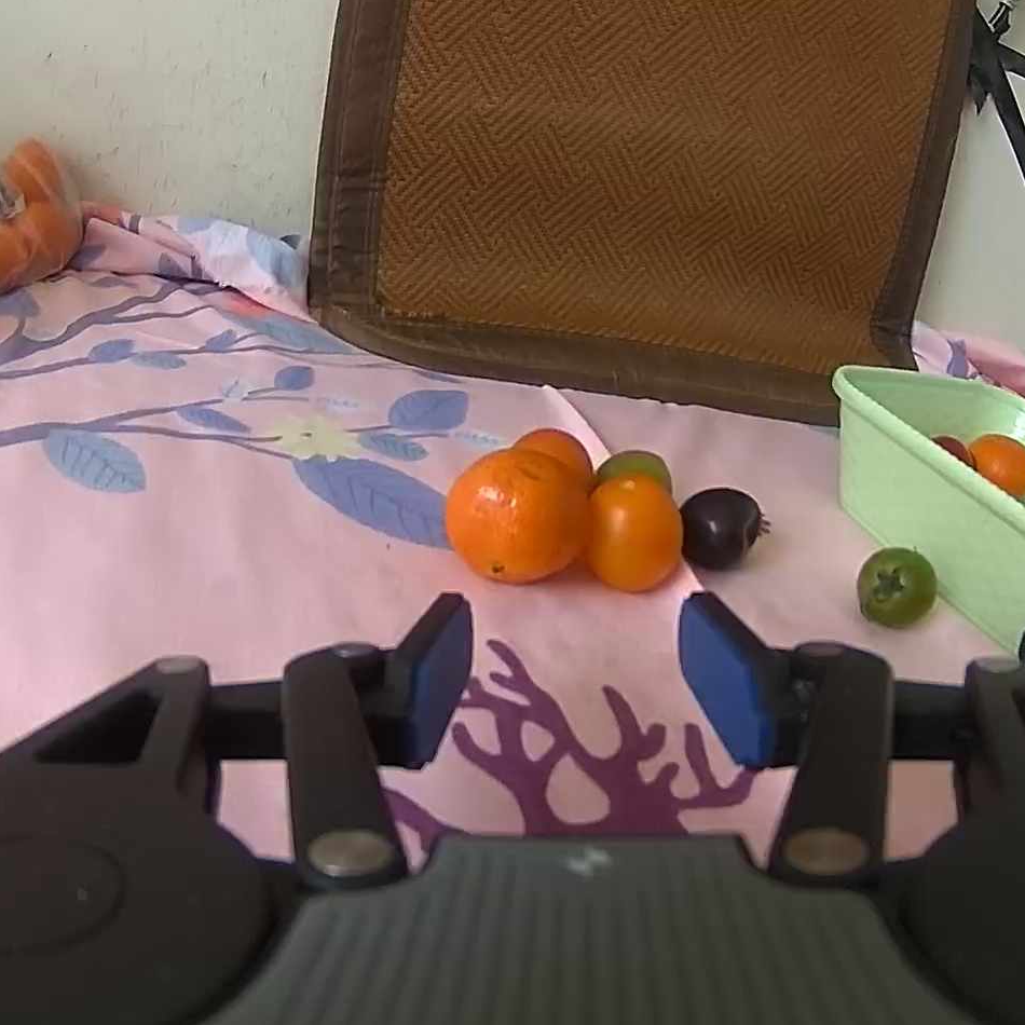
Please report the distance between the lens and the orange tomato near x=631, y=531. 0.231 m.
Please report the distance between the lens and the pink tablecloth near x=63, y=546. 0.180 m.
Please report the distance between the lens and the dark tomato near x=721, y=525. 0.260 m.
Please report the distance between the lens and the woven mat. 0.419 m.
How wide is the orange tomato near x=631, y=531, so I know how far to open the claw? 0.029 m.
